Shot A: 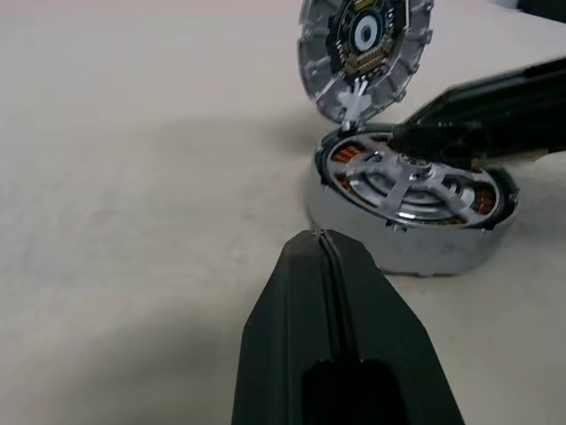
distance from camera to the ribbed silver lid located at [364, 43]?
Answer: The camera is 7.7 inches from the ribbed silver lid located at [364, 43].
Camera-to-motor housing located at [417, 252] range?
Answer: 5.9 inches or so.
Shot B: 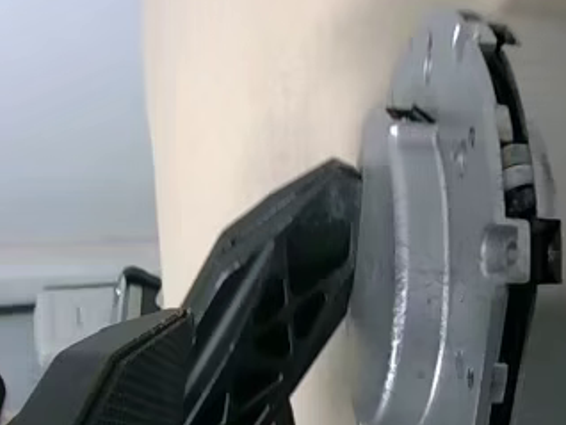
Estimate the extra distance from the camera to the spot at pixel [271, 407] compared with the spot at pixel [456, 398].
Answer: It's 2.2 inches deeper.
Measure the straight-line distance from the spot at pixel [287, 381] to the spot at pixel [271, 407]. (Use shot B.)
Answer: Around 0.3 inches, point to point.
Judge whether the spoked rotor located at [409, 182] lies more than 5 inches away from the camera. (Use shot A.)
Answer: yes
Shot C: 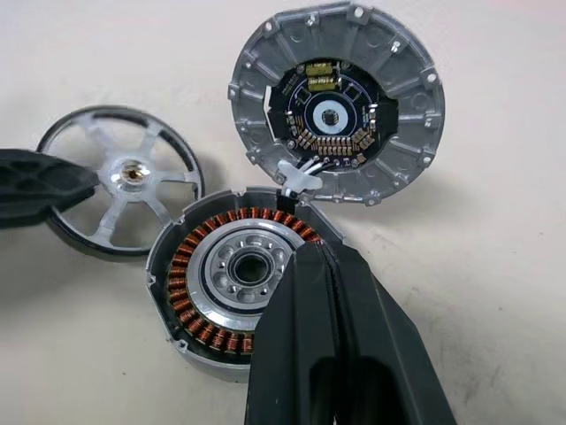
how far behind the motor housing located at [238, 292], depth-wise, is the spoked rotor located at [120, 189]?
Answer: The spoked rotor located at [120, 189] is farther by 0.9 inches.
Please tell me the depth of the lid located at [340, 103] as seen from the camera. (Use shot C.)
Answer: The camera is 6.0 inches from the lid located at [340, 103].
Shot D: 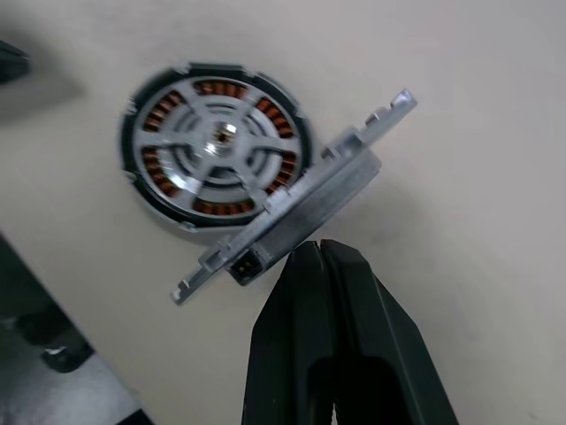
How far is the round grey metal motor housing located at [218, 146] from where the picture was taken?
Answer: The camera is 6.8 inches from the round grey metal motor housing located at [218, 146].
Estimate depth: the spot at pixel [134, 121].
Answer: Depth: 6.6 inches.
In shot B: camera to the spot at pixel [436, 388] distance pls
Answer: The depth is 4.0 inches.
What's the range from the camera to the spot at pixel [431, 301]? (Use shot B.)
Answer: Looks like 4.0 inches.
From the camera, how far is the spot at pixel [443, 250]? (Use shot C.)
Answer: Roughly 7.9 inches from the viewpoint.
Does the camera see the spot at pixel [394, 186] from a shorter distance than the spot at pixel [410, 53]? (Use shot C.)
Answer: no
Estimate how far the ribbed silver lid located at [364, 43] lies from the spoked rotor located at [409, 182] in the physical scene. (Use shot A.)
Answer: The distance is about 3.2 inches.
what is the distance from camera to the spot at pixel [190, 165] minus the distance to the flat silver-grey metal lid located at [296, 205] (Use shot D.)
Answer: About 3.0 inches further away.
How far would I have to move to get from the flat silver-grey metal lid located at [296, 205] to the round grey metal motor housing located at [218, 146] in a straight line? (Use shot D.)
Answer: Approximately 3.6 inches.
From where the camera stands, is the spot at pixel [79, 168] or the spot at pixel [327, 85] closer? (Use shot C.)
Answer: The spot at pixel [327, 85] is in front.
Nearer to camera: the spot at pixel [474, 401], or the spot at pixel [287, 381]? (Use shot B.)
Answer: The spot at pixel [474, 401] is nearer the lens.
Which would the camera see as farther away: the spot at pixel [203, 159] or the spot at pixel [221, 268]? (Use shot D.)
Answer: Farther: the spot at pixel [203, 159]
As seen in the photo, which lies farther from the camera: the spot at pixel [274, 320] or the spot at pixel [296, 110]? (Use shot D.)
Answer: The spot at pixel [296, 110], I'd say.
